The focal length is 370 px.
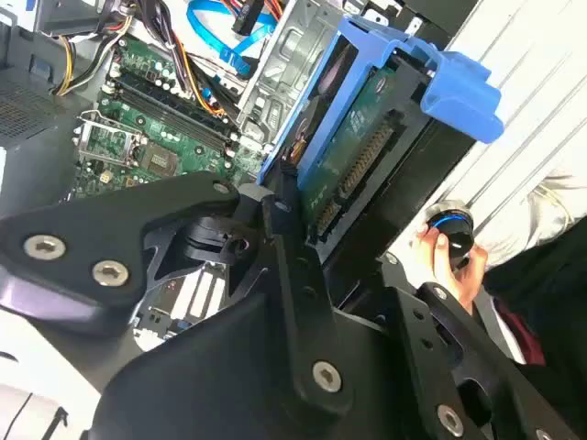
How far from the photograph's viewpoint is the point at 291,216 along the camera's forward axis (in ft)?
0.380

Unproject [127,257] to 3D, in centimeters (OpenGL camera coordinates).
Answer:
(-3.2, -0.7, -7.0)

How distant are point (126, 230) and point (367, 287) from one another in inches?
2.82

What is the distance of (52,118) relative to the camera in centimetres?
37.0

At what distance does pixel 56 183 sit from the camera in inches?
17.21

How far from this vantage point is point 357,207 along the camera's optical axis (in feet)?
0.354

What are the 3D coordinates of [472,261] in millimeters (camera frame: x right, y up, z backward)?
(249, -60, -497)

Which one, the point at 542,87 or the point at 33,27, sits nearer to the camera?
the point at 33,27

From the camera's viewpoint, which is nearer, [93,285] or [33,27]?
[93,285]

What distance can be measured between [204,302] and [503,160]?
44.4 centimetres

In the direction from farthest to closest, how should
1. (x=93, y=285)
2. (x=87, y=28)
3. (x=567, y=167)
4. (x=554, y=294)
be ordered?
(x=554, y=294) > (x=567, y=167) > (x=87, y=28) > (x=93, y=285)

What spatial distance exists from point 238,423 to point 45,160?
420 millimetres

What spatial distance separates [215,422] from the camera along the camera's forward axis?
0.055 metres

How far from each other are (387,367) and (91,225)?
0.069 meters

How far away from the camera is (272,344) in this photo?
7.1cm

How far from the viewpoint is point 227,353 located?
0.217ft

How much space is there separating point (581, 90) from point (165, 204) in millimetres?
516

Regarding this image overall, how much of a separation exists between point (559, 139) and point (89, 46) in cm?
56.7

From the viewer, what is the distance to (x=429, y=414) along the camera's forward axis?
6.5 centimetres

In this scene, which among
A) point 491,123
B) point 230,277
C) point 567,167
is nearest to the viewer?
point 491,123

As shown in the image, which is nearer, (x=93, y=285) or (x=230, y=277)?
(x=93, y=285)

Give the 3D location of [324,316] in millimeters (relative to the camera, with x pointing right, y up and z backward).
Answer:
(7, -20, -75)

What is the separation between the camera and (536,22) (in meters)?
0.387
